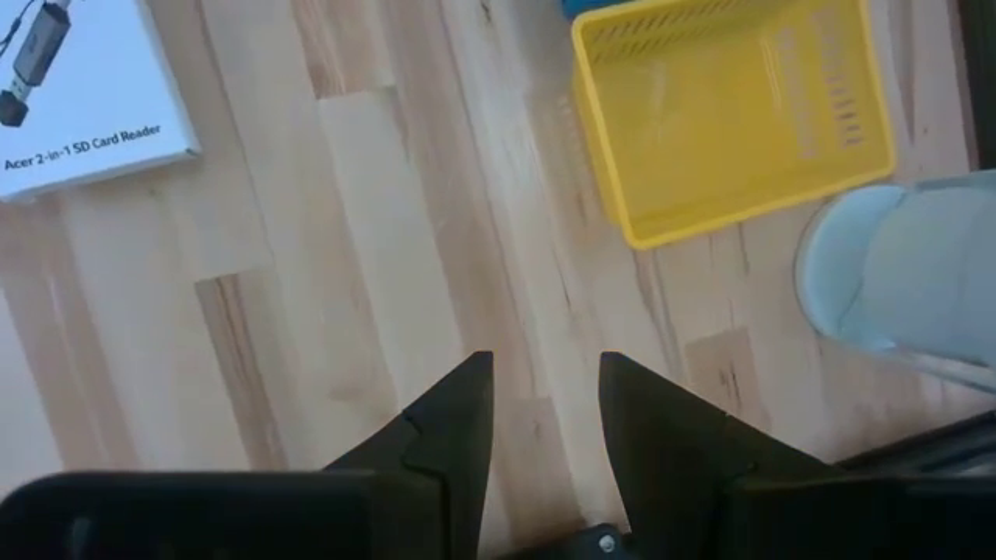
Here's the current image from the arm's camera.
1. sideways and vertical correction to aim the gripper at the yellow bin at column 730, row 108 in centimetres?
Right: 12.9 centimetres and up: 4.9 centimetres.
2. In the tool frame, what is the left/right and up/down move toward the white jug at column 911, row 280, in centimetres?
Right: 19.4 centimetres and down: 3.0 centimetres.
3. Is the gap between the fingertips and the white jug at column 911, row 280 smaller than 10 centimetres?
No.
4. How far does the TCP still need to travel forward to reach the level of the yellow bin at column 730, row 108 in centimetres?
22.8 centimetres.
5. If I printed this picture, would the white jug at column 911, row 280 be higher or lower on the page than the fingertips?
Higher.
